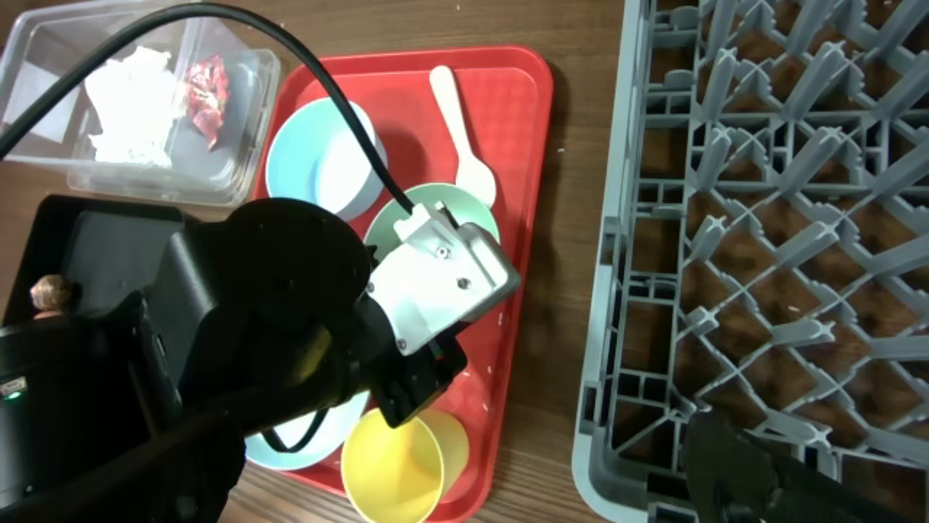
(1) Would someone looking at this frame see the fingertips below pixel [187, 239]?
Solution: yes
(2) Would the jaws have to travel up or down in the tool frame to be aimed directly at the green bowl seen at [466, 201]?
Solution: down
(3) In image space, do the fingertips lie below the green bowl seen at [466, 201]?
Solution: yes
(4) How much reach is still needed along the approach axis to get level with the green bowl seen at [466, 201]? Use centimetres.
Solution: 30.6 centimetres
